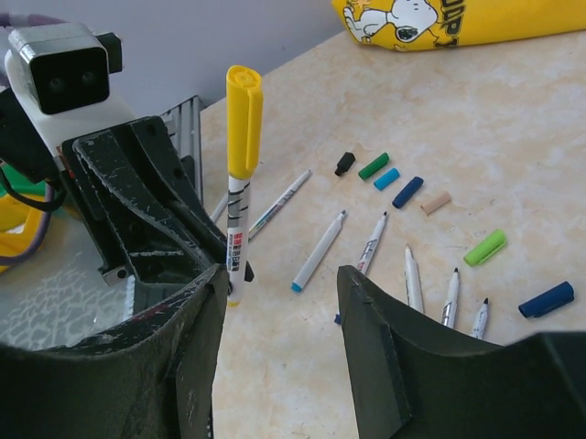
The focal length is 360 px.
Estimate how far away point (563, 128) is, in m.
0.369
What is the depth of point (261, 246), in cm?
45.6
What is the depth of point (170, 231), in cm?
20.2
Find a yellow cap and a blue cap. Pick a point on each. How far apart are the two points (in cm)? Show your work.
Yellow cap: pixel (243, 81), depth ≈ 11.8 cm
Blue cap: pixel (560, 294), depth ≈ 27.9 cm
Offset in the image plane ≈ 25.0 cm
Depth offset = 27.9 − 11.8 = 16.1 cm
Straight-line distance = √(offset in the image plane² + depth offset²) = √(25.0² + 16.1²) = 29.7 cm
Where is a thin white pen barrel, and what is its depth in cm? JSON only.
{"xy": [239, 187], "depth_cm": 14.7}
